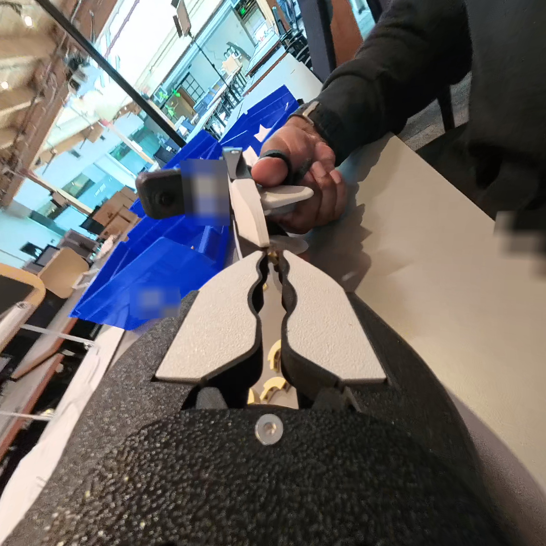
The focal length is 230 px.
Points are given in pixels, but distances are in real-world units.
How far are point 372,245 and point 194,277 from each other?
0.845 ft

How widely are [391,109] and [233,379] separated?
0.34 metres

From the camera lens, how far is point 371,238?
211 mm

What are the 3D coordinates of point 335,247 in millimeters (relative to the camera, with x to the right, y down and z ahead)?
(64, -26, 234)

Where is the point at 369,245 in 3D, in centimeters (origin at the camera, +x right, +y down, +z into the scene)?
(8.7, -2.5, 20.7)

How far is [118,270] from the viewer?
1.674ft

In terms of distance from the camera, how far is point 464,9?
0.735 feet

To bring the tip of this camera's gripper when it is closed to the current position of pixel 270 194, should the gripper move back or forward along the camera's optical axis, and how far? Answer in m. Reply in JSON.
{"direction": "forward", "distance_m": 0.020}

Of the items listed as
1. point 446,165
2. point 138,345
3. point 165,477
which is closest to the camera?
point 165,477

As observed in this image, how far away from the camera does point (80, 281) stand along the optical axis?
175.7cm

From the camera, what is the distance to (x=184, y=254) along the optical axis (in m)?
0.31

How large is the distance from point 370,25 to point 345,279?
9.234 ft

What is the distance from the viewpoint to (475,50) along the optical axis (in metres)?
0.16

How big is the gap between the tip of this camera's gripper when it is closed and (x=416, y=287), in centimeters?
10.6

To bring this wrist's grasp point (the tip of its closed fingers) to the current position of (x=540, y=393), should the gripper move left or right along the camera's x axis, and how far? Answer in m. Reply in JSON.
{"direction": "right", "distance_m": 0.121}

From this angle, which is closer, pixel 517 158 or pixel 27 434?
pixel 517 158

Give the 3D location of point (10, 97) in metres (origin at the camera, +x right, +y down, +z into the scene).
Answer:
(-4.756, -3.182, 4.144)

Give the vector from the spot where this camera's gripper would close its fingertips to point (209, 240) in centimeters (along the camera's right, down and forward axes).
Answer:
(-9.2, -3.6, 19.2)

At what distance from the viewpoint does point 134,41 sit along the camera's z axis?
15.062ft

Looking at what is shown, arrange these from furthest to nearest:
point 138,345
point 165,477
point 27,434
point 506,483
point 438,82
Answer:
point 27,434 → point 438,82 → point 506,483 → point 138,345 → point 165,477

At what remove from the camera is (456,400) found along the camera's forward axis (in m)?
0.12

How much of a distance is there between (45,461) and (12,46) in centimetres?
599.6

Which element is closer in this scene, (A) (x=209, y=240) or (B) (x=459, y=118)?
(A) (x=209, y=240)

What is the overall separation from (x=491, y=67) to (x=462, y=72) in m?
0.18

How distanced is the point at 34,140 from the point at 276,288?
7.44 meters

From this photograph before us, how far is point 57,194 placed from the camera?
15.406 ft
